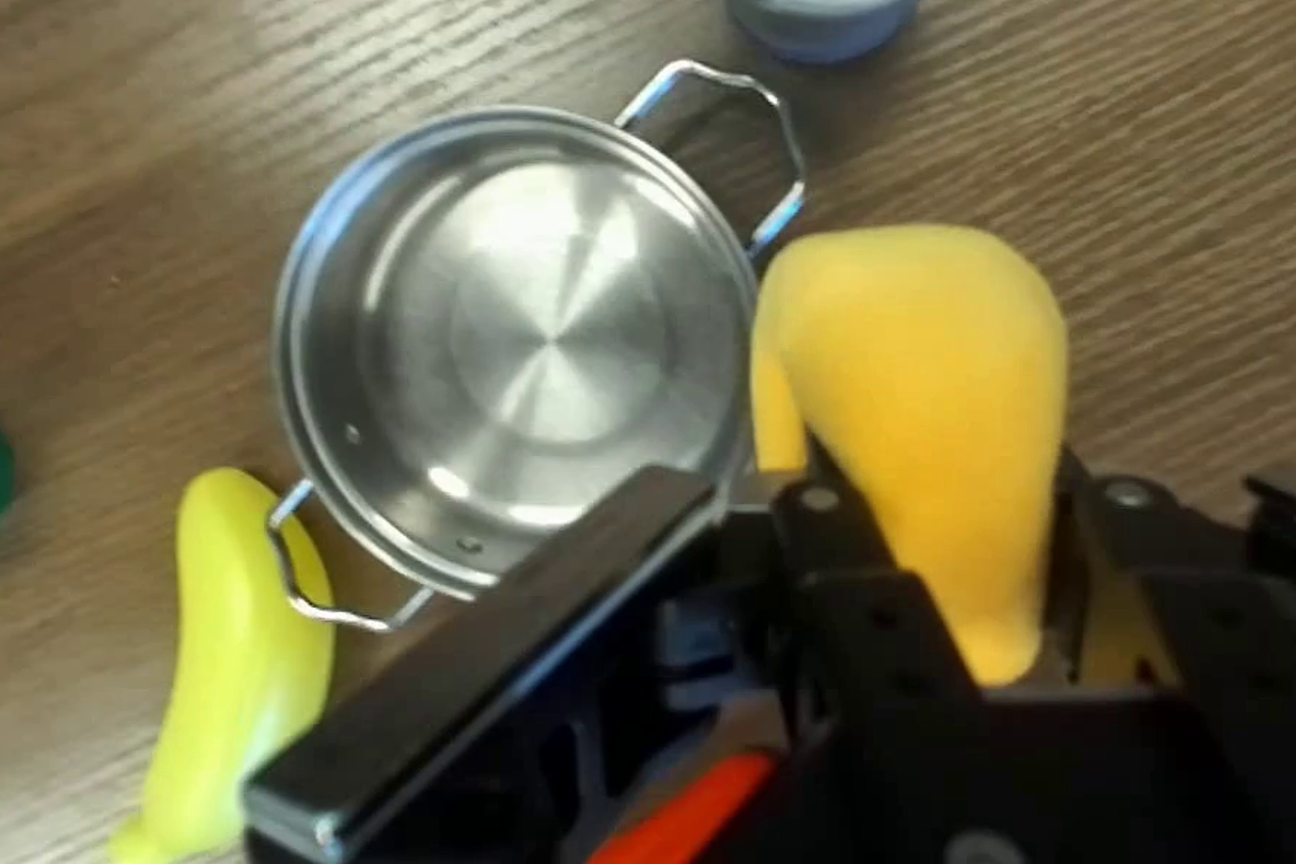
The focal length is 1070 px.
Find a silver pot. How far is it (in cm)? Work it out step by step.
Location: (516, 308)
Opposite edges: (285, 426), (786, 224)
Apparent size = √((786 - 285)² + (426 - 224)²) = 540 px
Actual size ≈ 11.3 cm
Distance = focal length · actual size / apparent size = 1070 · 11.3 / 540 = 22.4 cm
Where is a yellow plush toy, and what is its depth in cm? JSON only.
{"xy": [911, 348], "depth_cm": 15.6}
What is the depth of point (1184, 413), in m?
0.239
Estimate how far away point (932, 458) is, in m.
0.147
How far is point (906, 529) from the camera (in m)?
0.144
